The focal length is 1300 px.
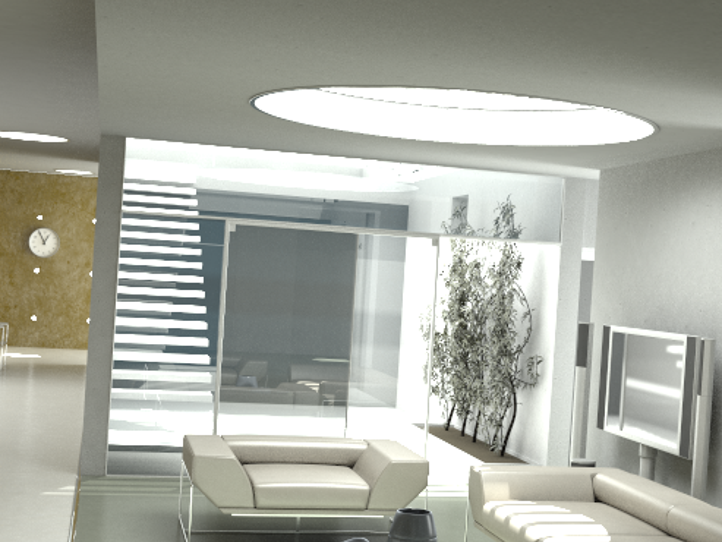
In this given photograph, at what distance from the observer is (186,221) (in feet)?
34.9

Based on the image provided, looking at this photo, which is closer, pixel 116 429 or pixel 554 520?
pixel 554 520

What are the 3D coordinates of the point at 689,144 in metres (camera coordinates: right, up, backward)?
(2.12, 0.82, -8.27)

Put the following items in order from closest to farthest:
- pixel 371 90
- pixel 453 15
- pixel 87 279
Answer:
pixel 453 15 → pixel 371 90 → pixel 87 279

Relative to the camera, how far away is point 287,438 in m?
8.86

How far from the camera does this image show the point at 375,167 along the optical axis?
10942 millimetres

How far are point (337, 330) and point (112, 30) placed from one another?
537 centimetres

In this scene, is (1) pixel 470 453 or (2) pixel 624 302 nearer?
(2) pixel 624 302

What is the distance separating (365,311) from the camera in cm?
1089

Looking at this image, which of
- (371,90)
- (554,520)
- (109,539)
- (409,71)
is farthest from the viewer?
(371,90)

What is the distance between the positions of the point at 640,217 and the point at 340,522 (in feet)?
10.3

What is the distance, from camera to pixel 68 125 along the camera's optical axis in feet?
52.5

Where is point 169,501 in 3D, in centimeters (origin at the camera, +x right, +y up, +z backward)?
(-138, -167, -952)

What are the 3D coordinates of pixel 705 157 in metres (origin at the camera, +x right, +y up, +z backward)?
(2.30, 0.76, -8.54)

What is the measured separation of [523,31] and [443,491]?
615cm

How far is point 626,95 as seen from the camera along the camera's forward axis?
6.47 meters

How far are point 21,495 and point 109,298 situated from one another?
180 cm

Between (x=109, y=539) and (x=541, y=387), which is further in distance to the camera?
(x=541, y=387)

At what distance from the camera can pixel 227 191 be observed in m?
10.7

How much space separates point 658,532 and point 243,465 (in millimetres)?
2986

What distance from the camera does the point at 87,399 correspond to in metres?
10.5

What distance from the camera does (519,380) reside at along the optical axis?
11977 mm

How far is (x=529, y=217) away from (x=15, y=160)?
44.4 ft
